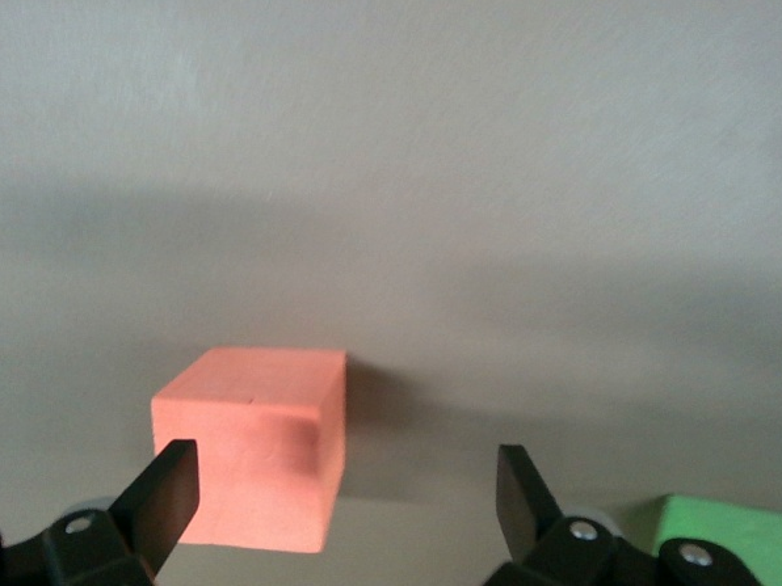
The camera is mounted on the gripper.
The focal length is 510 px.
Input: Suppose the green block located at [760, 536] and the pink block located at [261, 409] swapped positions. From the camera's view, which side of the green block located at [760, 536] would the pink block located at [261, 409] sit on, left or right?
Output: right
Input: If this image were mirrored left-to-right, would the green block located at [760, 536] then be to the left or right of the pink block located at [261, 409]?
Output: left
